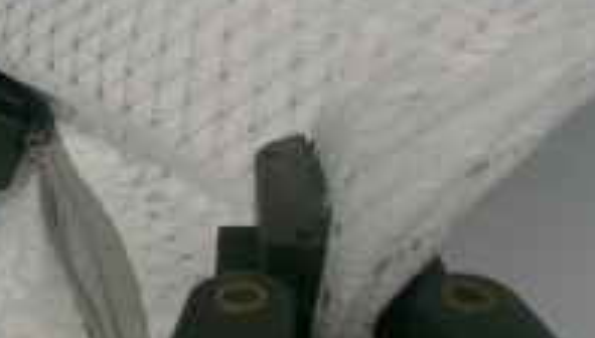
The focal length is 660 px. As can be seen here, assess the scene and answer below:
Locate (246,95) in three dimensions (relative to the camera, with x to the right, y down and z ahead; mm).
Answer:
(-9, -13, 118)

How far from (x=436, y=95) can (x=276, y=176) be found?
2.6 centimetres

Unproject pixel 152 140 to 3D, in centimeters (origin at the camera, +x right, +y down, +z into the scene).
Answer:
(-2.8, -0.6, 12.6)

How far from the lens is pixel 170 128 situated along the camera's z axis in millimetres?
122

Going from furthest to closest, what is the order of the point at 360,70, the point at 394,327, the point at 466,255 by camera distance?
the point at 466,255 > the point at 360,70 > the point at 394,327

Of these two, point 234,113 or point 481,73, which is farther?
point 234,113

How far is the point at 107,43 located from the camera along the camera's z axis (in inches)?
5.16

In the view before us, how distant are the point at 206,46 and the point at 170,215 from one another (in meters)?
0.034

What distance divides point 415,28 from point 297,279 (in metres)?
0.049

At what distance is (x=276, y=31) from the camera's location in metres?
0.119

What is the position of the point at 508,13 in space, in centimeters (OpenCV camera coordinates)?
(3.4, -2.5, 10.7)

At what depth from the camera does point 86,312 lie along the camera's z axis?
0.447 feet

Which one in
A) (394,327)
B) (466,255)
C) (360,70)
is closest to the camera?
(394,327)

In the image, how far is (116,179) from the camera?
136 millimetres

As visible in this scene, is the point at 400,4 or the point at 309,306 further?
the point at 400,4

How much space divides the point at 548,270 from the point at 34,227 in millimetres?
109

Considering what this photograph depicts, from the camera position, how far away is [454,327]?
0.065 meters

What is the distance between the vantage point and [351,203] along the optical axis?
8.6 cm

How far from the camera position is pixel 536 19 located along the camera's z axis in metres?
0.103

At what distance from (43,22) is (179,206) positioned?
0.168 ft

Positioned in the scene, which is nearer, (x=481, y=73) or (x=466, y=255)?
(x=481, y=73)

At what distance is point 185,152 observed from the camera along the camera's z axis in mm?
122

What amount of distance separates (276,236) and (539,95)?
39 mm
